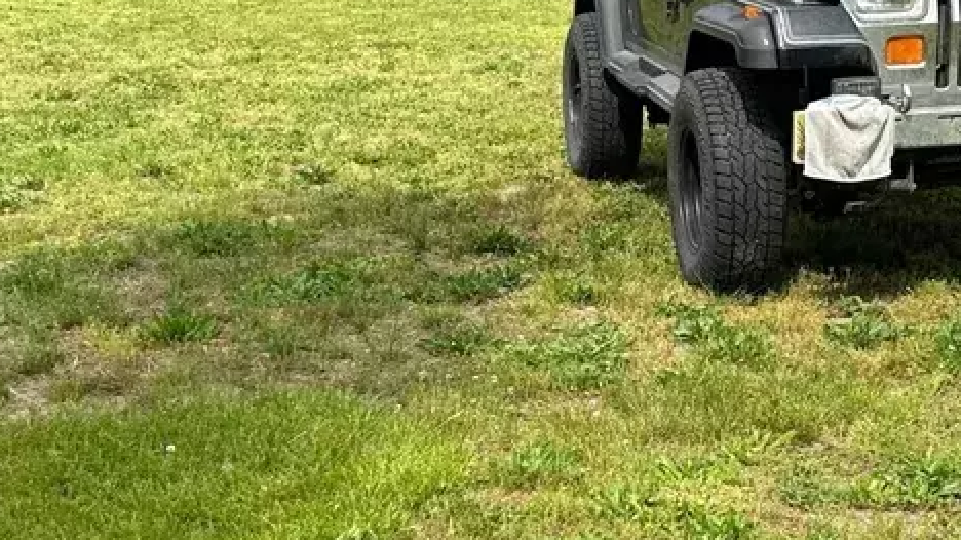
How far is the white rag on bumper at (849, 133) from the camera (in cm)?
514.5
